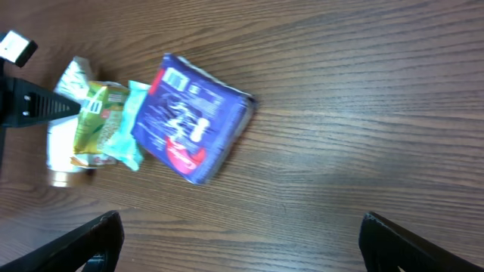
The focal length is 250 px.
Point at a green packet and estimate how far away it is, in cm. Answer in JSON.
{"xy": [100, 117], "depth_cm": 35.7}
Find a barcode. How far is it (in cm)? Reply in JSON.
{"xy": [175, 79], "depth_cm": 30.7}
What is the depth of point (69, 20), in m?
0.479
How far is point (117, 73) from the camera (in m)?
0.422
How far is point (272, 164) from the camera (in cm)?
31.4
